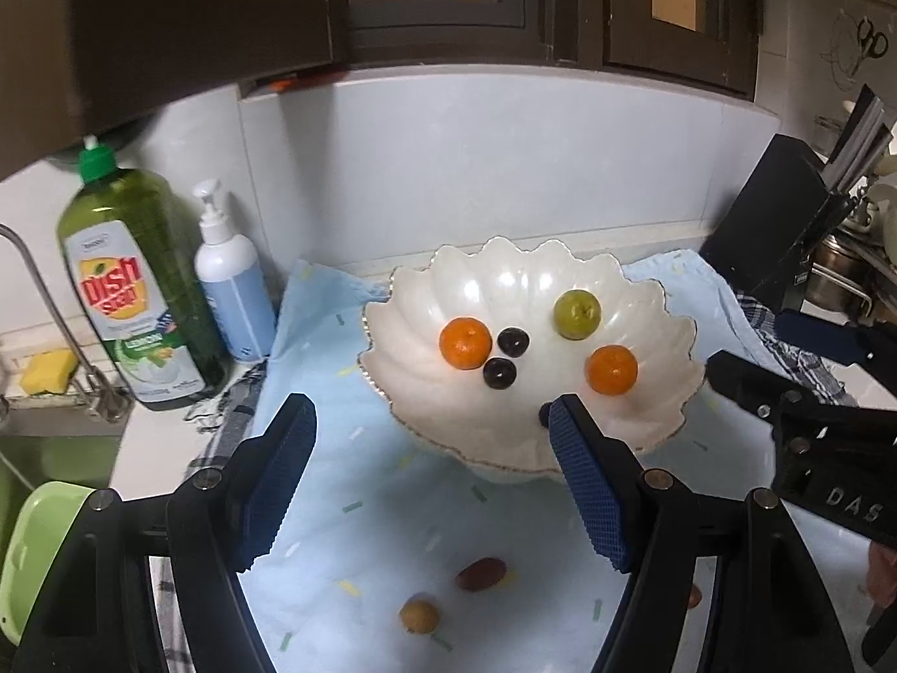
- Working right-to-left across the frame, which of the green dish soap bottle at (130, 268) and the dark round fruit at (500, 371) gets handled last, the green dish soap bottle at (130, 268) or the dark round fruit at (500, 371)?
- the green dish soap bottle
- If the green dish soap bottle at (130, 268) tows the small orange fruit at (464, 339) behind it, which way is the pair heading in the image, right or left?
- left
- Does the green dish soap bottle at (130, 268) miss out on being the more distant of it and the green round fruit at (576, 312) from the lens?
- yes
